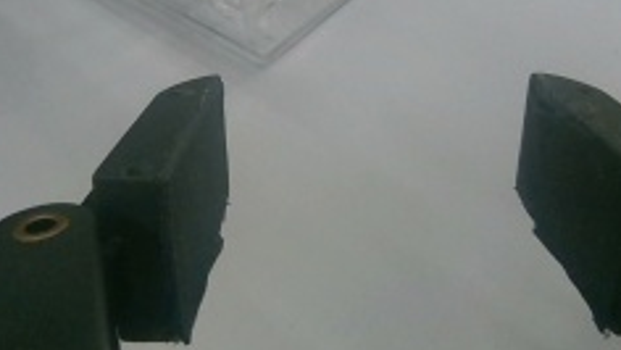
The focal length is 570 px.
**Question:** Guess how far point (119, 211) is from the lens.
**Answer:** About 3.0in.

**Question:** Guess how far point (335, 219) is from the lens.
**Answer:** About 8.8in.

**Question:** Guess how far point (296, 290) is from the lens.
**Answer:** About 8.2in.

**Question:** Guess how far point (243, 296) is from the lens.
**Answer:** About 8.2in.

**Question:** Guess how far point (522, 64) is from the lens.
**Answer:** About 10.5in.

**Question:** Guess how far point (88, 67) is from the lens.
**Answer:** About 11.2in.

